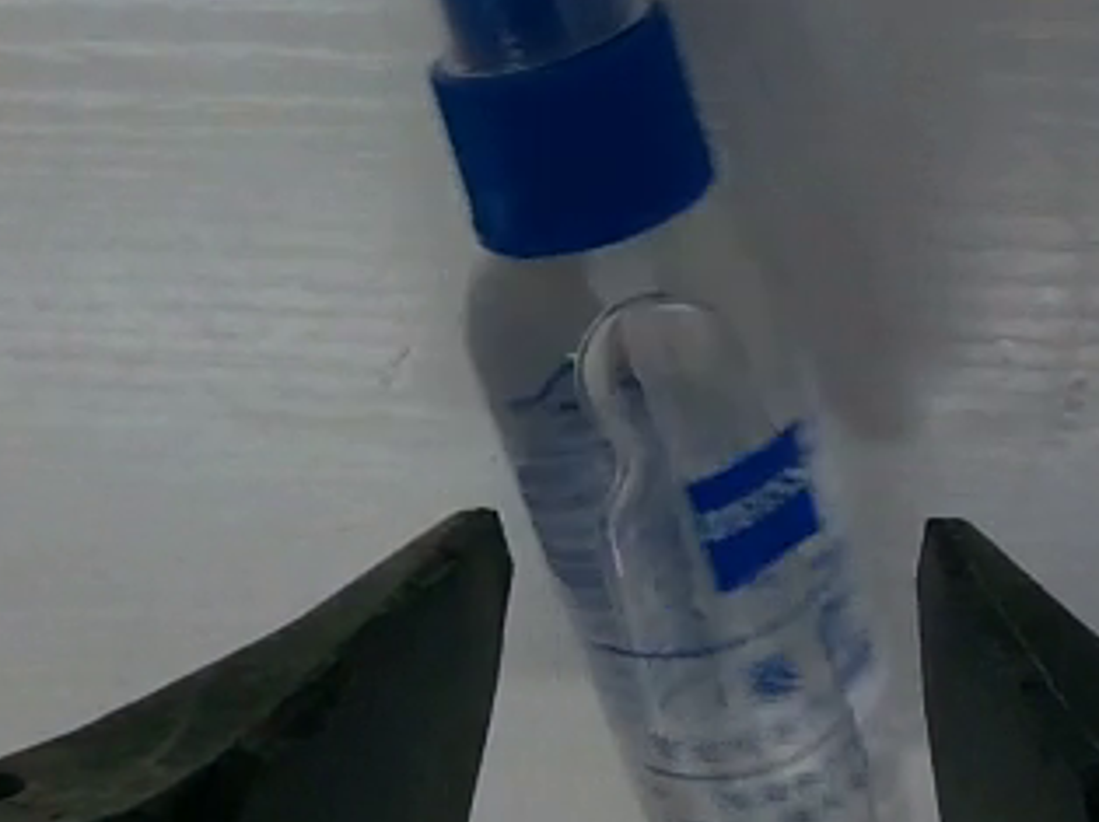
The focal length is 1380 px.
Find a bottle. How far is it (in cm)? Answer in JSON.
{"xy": [638, 372], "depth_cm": 12.9}
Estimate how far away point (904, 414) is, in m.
0.157
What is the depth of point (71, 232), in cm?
14.3
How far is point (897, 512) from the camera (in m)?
0.164
